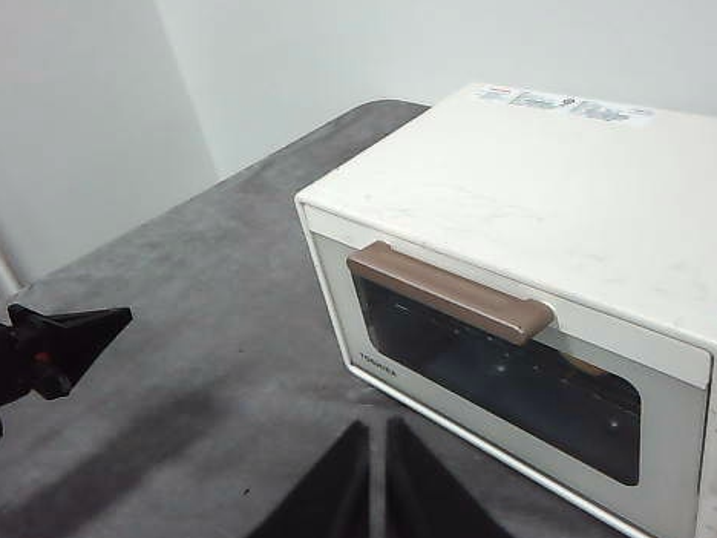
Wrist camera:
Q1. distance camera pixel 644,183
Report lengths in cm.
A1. 41.2 centimetres

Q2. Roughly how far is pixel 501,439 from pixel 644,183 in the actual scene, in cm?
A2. 20.1 centimetres

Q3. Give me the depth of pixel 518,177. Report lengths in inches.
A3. 17.7 inches

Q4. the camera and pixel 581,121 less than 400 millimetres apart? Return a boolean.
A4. false

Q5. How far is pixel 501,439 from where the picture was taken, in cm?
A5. 48.9 centimetres

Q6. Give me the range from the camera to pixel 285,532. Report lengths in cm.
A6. 8.3 centimetres

